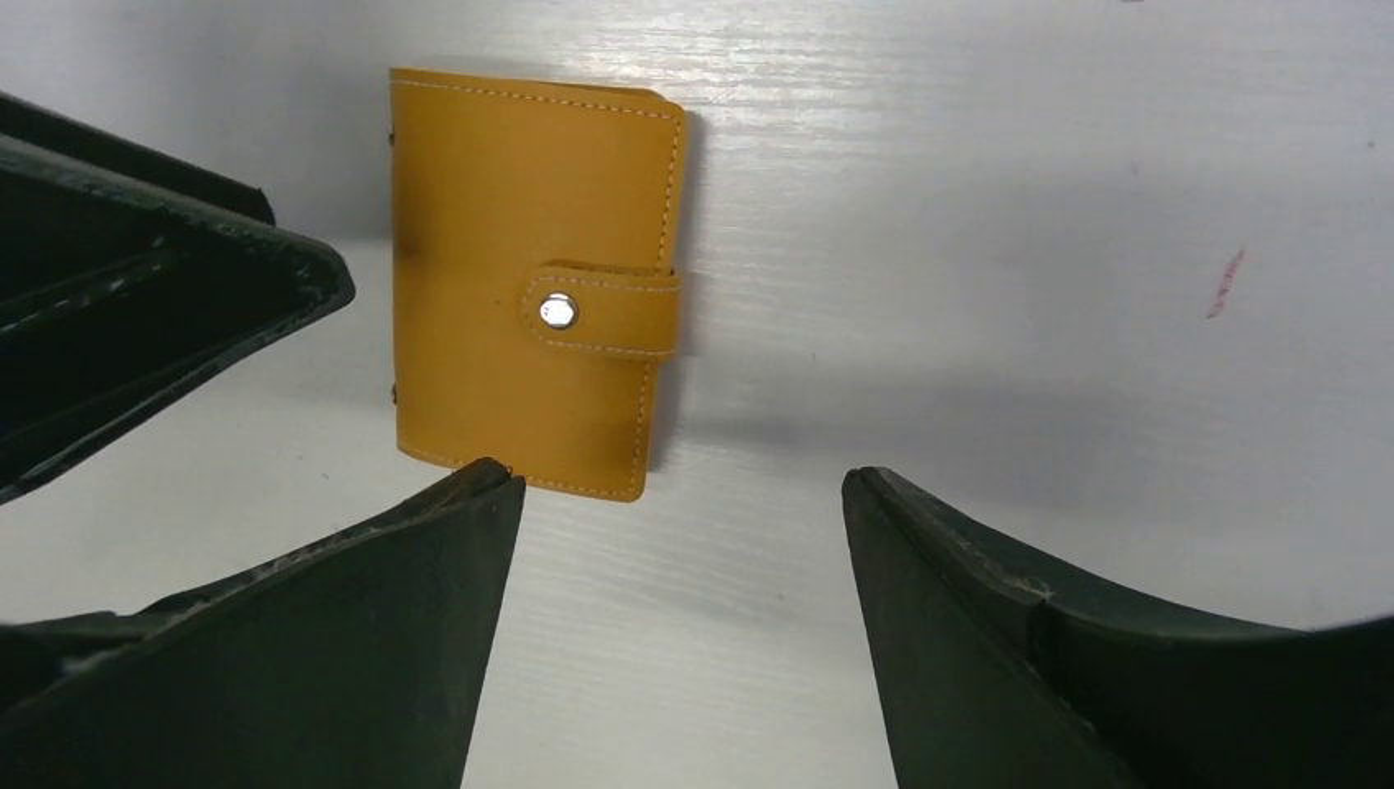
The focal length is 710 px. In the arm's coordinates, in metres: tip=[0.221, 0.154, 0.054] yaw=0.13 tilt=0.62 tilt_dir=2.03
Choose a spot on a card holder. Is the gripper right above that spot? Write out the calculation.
Card holder: pixel (535, 163)
Spot straight below the gripper: (723, 405)
Gap right in the image ≈ -0.045 m
Gap up in the image ≈ 0.063 m
Image right, in the arm's axes = (cos(yaw), sin(yaw)) = (cos(0.13), sin(0.13)) = (0.992, 0.130)
Image up, in the arm's axes = (-sin(yaw), cos(yaw)) = (-0.130, 0.992)
Move = gap right × image right + gap up × image up = -0.045 × (0.992, 0.130) + 0.063 × (-0.130, 0.992) = (-0.053, 0.057) m
Target = tip + move = (0.221, 0.154) + (-0.053, 0.057) = (0.168, 0.211) m
Length of the move = √((-0.053)² + 0.057²) = 0.078 m
Lined up (within 0.02 m)? 0.078 ≥ 0.02, so no
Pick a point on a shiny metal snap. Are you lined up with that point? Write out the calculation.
Shiny metal snap: pixel (559, 311)
Spot straight below the gripper: (723, 405)
Gap right in the image ≈ -0.039 m
Gap up in the image ≈ 0.028 m
Image right, in the arm's axes = (cos(yaw), sin(yaw)) = (cos(0.13), sin(0.13)) = (0.992, 0.130)
Image up, in the arm's axes = (-sin(yaw), cos(yaw)) = (-0.130, 0.992)
Move = gap right × image right + gap up × image up = -0.039 × (0.992, 0.130) + 0.028 × (-0.130, 0.992) = (-0.042, 0.023) m
Target = tip + move = (0.221, 0.154) + (-0.042, 0.023) = (0.179, 0.177) m
Length of the move = √((-0.042)² + 0.023²) = 0.048 m
Lined up (within 0.02 m)? 0.048 ≥ 0.02, so no
